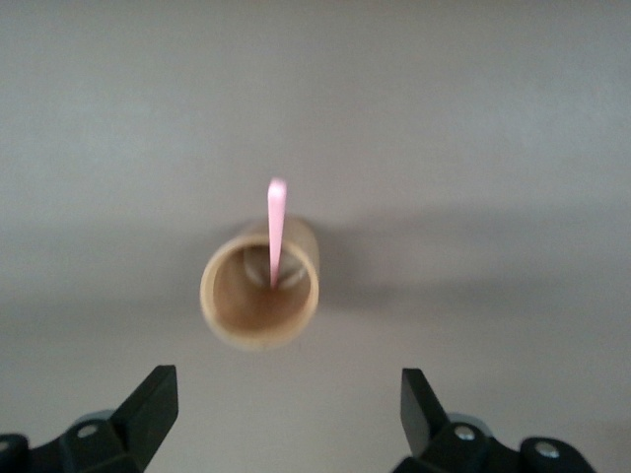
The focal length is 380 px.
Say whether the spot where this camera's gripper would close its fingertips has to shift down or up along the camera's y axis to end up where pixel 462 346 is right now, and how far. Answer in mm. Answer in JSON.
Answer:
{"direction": "down", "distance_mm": 55}

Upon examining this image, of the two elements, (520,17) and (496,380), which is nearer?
(520,17)

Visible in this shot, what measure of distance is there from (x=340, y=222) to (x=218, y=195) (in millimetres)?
122

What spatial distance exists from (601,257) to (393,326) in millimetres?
220

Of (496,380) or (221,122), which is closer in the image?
(221,122)

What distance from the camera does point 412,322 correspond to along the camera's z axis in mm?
397

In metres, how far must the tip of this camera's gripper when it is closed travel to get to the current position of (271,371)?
0.263

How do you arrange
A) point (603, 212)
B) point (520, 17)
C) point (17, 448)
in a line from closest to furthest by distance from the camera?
point (17, 448), point (520, 17), point (603, 212)

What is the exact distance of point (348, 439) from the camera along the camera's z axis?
1.398ft

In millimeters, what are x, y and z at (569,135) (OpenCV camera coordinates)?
(238, -97, 357)

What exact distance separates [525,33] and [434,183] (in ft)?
0.506

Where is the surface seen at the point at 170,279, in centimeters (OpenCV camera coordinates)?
(-15.2, 4.2, 39.1)

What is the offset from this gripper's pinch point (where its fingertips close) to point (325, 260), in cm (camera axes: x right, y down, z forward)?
(1.9, -3.7, 22.1)

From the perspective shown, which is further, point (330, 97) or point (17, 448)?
point (330, 97)

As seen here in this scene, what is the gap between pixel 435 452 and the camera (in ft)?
0.314

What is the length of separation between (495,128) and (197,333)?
36.1cm

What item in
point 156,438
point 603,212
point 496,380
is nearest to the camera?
point 156,438

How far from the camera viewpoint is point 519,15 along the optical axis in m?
0.337

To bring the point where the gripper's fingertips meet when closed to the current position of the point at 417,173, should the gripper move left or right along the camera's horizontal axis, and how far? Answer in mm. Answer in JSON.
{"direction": "right", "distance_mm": 106}

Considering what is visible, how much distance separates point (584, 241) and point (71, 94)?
51.7 centimetres

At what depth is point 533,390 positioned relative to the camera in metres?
0.411

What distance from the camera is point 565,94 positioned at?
350 mm

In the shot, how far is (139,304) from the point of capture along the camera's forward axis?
0.396m

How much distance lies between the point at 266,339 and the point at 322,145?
0.188 metres

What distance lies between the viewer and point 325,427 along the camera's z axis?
1.389 ft

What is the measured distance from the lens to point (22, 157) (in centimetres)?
36.7

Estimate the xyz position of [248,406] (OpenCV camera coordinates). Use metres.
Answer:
(-0.076, 0.186, 0.419)
